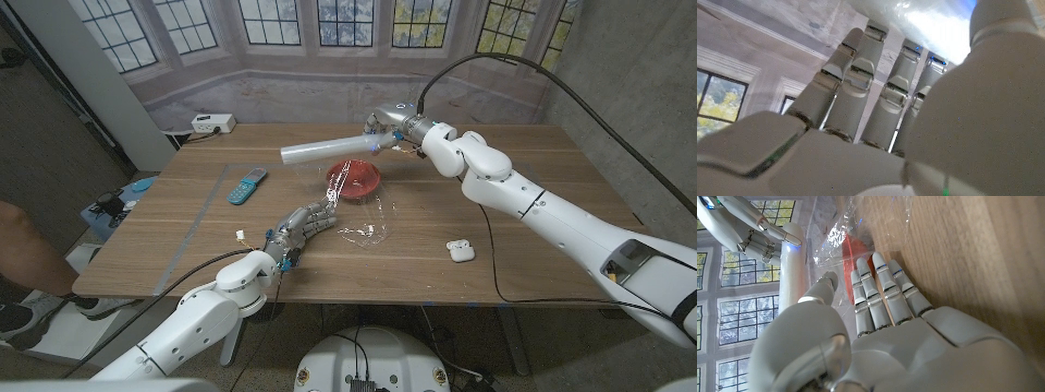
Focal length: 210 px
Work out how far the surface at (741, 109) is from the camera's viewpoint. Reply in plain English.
The z-distance from the camera to the surface at (741, 109) is 38.9 centimeters.
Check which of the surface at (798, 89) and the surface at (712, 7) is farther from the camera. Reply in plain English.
Of the surface at (798, 89) and the surface at (712, 7), the one farther from the camera is the surface at (798, 89).
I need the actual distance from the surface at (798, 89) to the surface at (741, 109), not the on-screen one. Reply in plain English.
Going straight from the surface at (798, 89) to the surface at (741, 109) covers 10.1 centimeters.
